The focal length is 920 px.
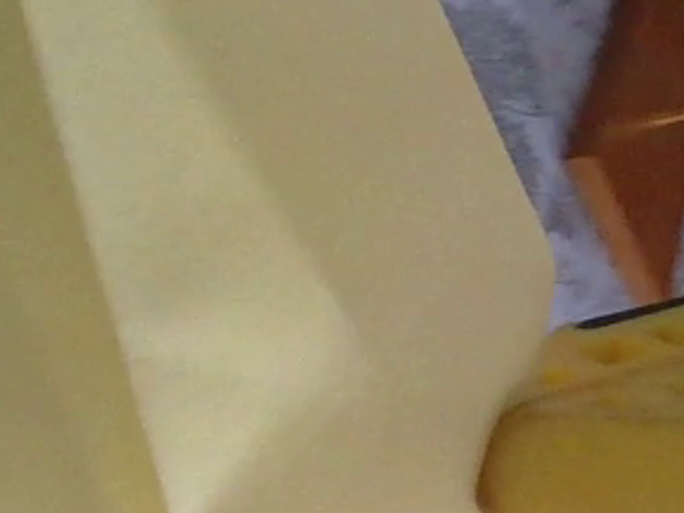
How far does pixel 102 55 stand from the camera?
0.284 ft

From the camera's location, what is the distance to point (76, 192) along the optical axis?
0.289 feet

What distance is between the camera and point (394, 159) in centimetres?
10.2

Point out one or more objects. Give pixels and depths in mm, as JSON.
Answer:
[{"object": "paper plane", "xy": [159, 261], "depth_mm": 92}]

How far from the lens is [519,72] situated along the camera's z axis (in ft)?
1.460

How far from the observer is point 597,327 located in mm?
143

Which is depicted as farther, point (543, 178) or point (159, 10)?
point (543, 178)

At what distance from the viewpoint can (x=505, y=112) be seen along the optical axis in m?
0.429

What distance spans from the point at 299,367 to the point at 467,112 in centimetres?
3.5

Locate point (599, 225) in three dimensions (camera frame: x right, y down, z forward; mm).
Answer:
(140, -17, 491)

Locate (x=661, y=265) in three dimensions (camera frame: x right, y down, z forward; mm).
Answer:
(186, 5, 522)

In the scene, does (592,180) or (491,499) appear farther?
(592,180)

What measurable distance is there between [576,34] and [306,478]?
448 mm

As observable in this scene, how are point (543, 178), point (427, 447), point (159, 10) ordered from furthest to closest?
point (543, 178) → point (427, 447) → point (159, 10)

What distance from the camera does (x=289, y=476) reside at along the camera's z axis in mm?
103

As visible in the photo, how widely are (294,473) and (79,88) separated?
46 millimetres

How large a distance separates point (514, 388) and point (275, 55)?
0.170ft

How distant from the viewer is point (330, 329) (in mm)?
102
